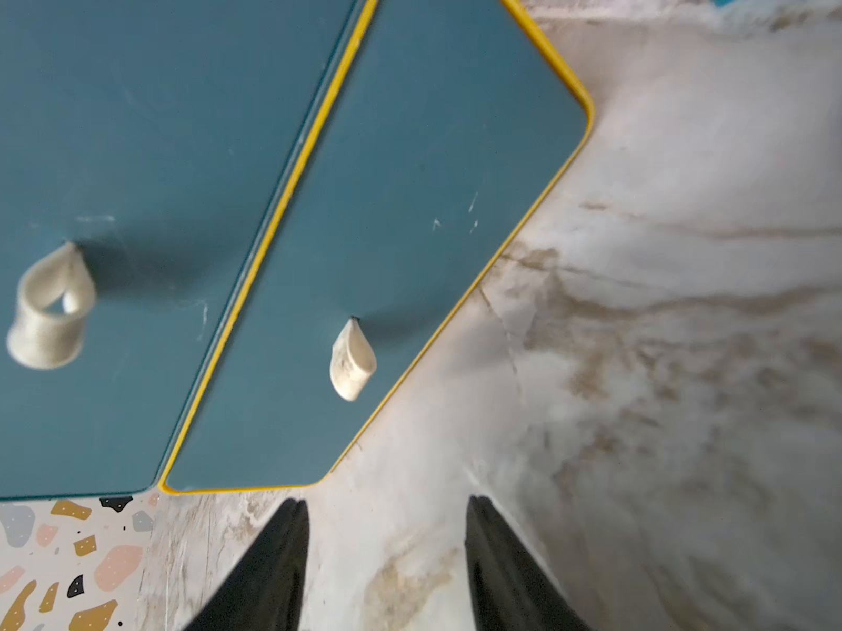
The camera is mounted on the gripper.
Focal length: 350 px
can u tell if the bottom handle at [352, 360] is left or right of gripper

left

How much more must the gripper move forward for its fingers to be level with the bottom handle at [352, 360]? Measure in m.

0.028 m

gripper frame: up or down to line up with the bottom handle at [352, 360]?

up

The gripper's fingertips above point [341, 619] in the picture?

yes

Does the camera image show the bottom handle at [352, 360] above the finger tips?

yes

